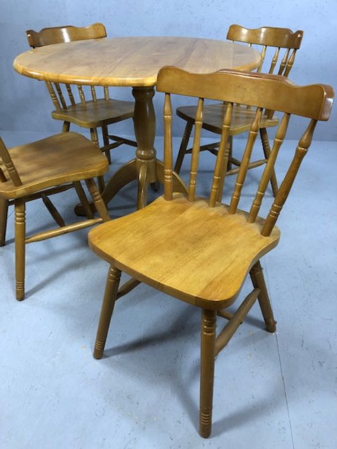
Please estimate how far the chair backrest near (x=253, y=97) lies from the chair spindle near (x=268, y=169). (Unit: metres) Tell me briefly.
Close to 0.19 meters.
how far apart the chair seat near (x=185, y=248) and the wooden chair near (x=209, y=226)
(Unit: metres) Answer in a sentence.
They're about 0.13 meters apart.
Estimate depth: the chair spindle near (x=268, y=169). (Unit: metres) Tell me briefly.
1.35 meters or so.
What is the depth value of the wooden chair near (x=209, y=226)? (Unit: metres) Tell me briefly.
1.44 meters.
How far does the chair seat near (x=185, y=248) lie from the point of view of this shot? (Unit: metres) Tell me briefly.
About 1.34 meters from the camera.
